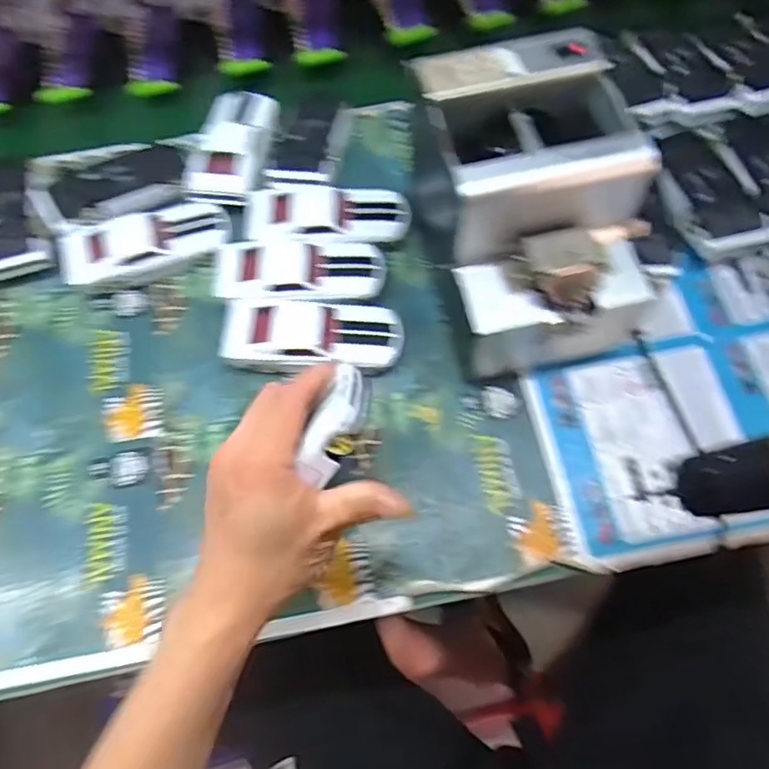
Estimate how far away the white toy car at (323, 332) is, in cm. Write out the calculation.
Edge pixels: (221, 335), (404, 339)
True size ≈ 14.2 cm
Size in pixels = √((404 − 221)² + (339 − 335)²) = 183 px
Focal length ≈ 580 px
Distance = focal length × true size / size in pixels = 580 × 14.2 / 183 = 45.0 cm
